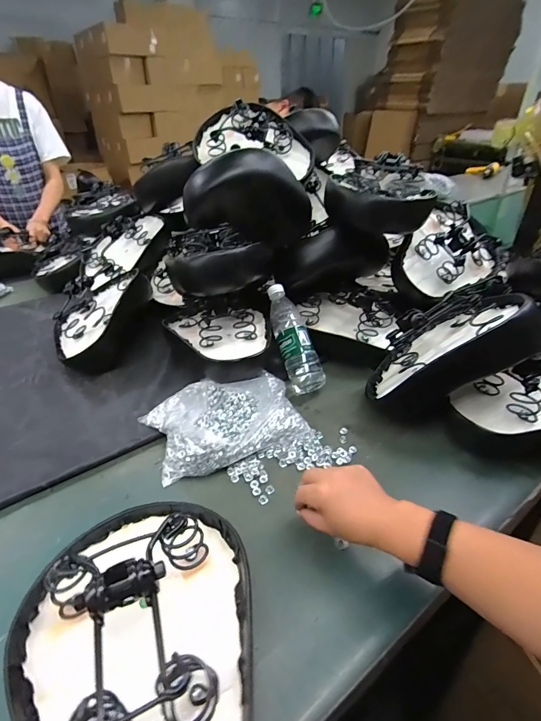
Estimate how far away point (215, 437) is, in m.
0.602
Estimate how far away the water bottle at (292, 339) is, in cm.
73.6
